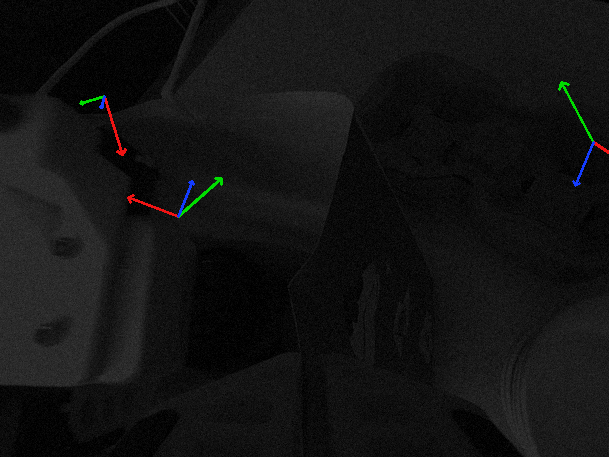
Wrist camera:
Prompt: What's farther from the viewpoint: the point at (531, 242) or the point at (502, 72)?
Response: the point at (502, 72)

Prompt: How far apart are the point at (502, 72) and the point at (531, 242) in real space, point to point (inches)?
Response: 9.0in

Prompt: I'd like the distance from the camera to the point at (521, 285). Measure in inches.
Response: 12.0in

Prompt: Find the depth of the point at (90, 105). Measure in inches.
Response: 22.0in

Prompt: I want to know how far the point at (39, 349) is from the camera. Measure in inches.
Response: 3.2in

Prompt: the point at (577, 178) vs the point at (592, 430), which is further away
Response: the point at (577, 178)

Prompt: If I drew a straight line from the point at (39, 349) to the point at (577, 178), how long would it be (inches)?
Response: 12.8in

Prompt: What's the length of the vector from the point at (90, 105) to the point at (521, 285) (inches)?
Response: 24.1in

